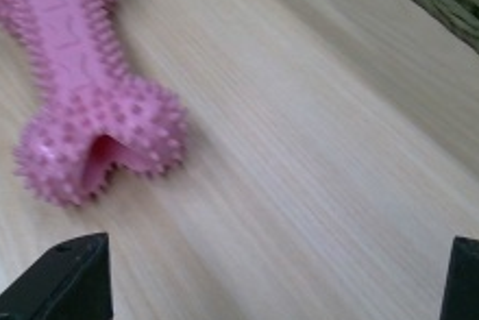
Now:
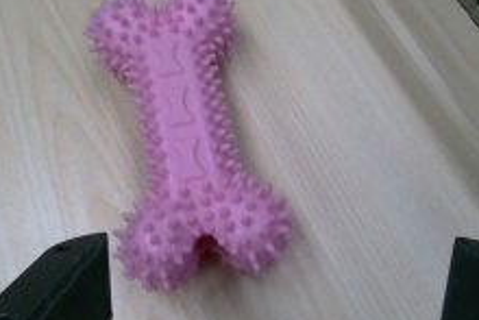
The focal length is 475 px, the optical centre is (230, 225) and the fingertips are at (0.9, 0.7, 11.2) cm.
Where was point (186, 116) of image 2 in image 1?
[71, 38]
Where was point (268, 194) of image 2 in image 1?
[156, 87]
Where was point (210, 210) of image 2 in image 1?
[100, 109]
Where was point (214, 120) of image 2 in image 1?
[99, 39]
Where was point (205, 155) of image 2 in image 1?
[92, 66]
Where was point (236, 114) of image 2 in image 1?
[130, 50]
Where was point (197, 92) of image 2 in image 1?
[80, 18]
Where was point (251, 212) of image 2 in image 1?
[139, 102]
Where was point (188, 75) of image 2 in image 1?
[71, 6]
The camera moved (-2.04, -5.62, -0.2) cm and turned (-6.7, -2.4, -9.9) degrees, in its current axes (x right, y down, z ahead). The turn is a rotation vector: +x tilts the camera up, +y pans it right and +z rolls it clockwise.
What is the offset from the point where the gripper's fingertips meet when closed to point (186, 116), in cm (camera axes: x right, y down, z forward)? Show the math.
In image 1: (71, 38)
Lens distortion: small
Corrected for the turn = (71, 38) rotated by (6.7, 2.4, 9.9) degrees = (125, -51)
Shift in y = -51 − 116 = -167 px
Pixels from centre = -51 − 225 = -276 px
Depth = (focal length × move down − pixels from centre × move ahead) ÷ shift = (475 × (-5.62) − (-276) × (-0.2)) ÷ (-167) = (-2669.5 − 55.2) ÷ (-167) = -2724.7 ÷ (-167) = 16.3 cm
Right of the camera = (x − centre x) × depth ÷ focal length = (186 − 230) × 16.3 ÷ 475 = -1.5 cm
Down from the camera = (y − centre y) × depth ÷ focal length = (116 − 225) × 16.3 ÷ 475 = -3.7 cm
From the fingertips = (right, down, depth) − fingertips = (-1.5, -3.7, 16.3) − (0.9, 0.7, 11.2) = (-2.4, -4.4, 5.1) cm
Is that point where the fingertips would close? no
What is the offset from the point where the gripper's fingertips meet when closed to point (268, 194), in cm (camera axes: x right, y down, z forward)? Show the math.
In image 1: (156, 87)
Lens distortion: small
Corrected for the turn = (156, 87) rotated by (6.7, 2.4, 9.9) degrees = (204, 16)
Shift in y = 16 − 194 = -178 px
Pixels from centre = 16 − 225 = -209 px
Depth = (focal length × move down − pixels from centre × move ahead) ÷ shift = (475 × (-5.62) − (-209) × (-0.2)) ÷ (-178) = (-2669.5 − 41.8) ÷ (-178) = -2711.3 ÷ (-178) = 15.2 cm
Right of the camera = (x − centre x) × depth ÷ focal length = (268 − 230) × 15.2 ÷ 475 = 1.2 cm
Down from the camera = (y − centre y) × depth ÷ focal length = (194 − 225) × 15.2 ÷ 475 = -1.0 cm
From the fingertips = (right, down, depth) − fingertips = (1.2, -1.0, 15.2) − (0.9, 0.7, 11.2) = (0.3, -1.7, 4.0) cm
Is that point where the fingertips would close? no
